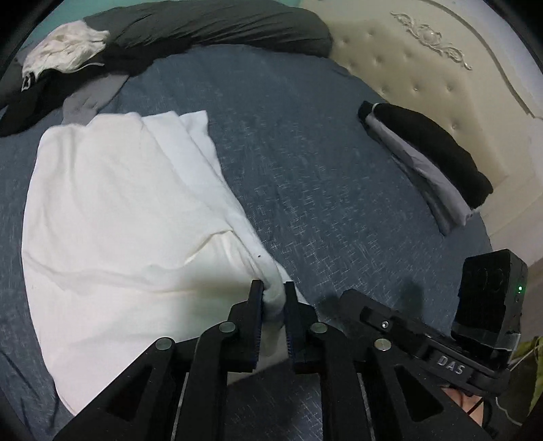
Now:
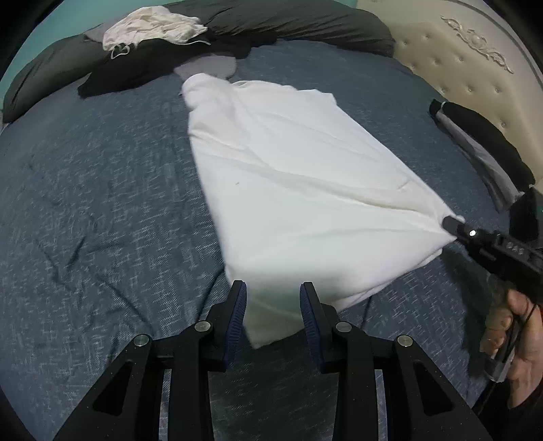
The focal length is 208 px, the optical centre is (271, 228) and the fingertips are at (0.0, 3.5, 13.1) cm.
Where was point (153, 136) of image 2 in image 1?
[19, 202]
